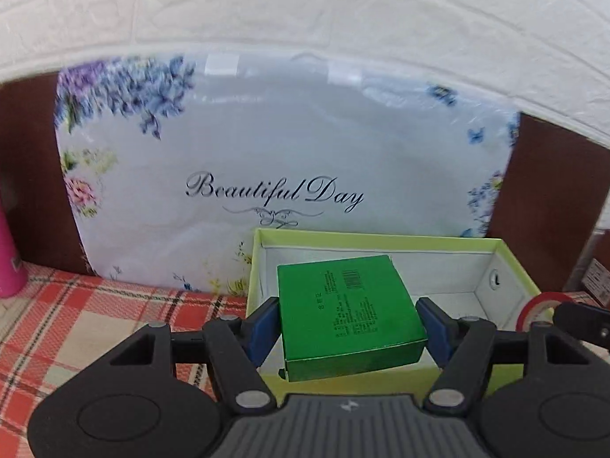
I'm about to grab the green box near column 349, row 316. How wide is it?
A. 0.055 metres
B. 0.110 metres
C. 0.431 metres
D. 0.217 metres
A
I want to know how far the green box near column 349, row 316 is from the camera.
A. 0.256 metres
B. 0.130 metres
B
